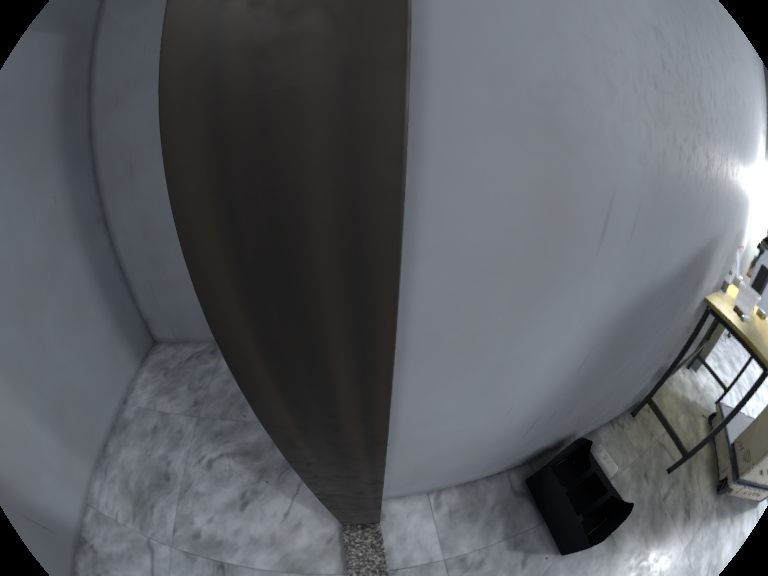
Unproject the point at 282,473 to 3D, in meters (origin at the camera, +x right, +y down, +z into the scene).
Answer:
(-0.367, 0.671, 0.751)

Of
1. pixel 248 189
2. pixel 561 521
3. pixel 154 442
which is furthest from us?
pixel 154 442

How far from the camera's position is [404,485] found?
2.062 ft

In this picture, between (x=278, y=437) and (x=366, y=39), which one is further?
(x=278, y=437)

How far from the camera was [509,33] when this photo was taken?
13.4cm

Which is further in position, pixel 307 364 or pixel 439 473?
pixel 439 473

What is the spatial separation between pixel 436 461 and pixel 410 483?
17.8 centimetres

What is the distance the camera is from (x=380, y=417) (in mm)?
221

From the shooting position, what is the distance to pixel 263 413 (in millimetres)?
199

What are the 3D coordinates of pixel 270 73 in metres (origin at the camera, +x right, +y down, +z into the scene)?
(-0.049, -0.092, 0.081)

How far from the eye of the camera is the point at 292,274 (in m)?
0.135

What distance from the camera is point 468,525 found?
59.9 centimetres

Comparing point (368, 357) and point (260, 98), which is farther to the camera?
point (368, 357)

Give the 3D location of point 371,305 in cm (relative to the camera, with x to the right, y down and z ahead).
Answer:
(-0.7, 1.0, 15.2)

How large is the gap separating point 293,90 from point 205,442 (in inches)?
48.18

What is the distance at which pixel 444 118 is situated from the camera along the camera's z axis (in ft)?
0.579

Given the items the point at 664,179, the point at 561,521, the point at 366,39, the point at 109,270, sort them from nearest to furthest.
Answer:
the point at 366,39 → the point at 664,179 → the point at 561,521 → the point at 109,270

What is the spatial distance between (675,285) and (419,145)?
2.393 feet

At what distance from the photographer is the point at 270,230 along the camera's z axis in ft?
0.394

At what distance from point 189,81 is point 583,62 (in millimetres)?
328

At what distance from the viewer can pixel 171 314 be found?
114.9 cm

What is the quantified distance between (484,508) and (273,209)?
103.5 centimetres

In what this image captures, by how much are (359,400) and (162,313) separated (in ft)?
5.080
